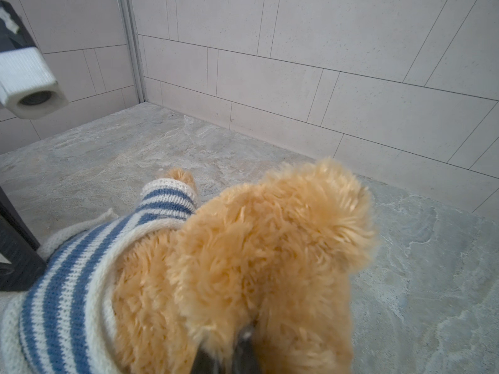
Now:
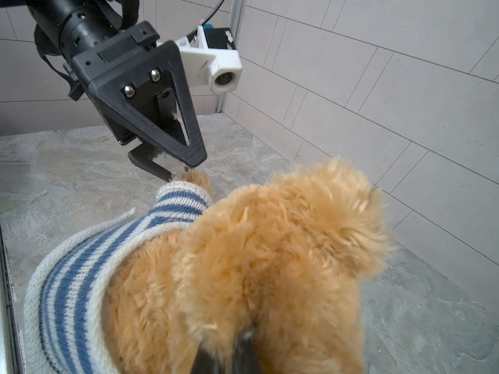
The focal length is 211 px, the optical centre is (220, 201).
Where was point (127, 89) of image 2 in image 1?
moved
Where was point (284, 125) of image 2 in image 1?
[209, 94]
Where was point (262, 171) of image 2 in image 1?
[199, 146]
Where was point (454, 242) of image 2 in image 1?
[383, 149]
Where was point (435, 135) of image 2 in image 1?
[340, 55]
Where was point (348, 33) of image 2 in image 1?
out of view
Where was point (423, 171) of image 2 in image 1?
[340, 94]
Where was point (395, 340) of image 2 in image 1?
hidden
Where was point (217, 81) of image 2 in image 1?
moved
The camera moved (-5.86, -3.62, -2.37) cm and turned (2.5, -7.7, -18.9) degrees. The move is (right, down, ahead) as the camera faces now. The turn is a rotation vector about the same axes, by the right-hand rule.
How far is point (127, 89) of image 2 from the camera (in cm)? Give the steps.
Match in image 1: it moved, so can't triangulate
Depth by eye ≈ 14.7 cm
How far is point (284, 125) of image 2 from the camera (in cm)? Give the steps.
Match in image 1: (209, 94)
Lens distortion: small, but non-square pixels can throw off triangulation
Depth by eye ≈ 71.7 cm
